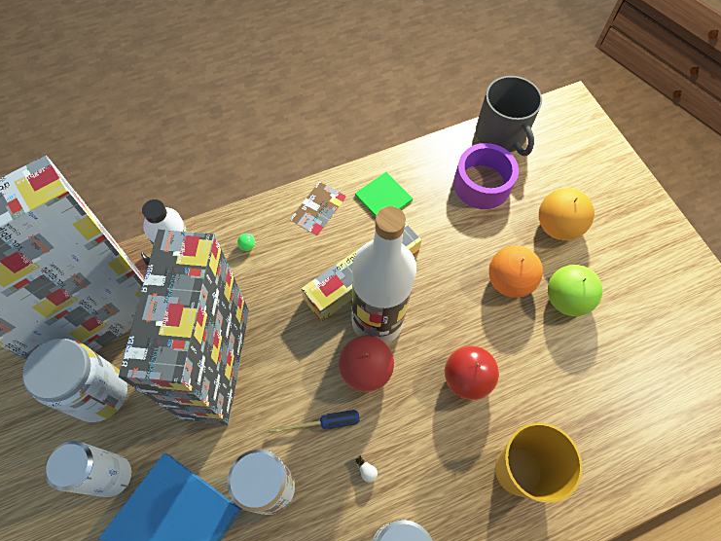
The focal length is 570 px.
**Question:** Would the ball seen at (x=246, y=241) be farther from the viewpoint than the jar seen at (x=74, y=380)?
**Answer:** yes

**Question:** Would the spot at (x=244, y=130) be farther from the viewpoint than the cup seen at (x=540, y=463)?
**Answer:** yes

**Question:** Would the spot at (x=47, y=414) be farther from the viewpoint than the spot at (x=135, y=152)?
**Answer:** no

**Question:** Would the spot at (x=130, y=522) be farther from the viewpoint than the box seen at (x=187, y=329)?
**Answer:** yes

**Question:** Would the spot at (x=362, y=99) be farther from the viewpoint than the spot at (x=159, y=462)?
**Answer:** yes

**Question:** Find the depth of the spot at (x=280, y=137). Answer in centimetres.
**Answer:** Estimated at 209 centimetres.

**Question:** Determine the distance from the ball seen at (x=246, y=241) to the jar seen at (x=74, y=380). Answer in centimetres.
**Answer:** They're about 31 centimetres apart.

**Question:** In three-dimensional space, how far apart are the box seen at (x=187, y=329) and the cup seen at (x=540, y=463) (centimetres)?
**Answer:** It comes to 49 centimetres.

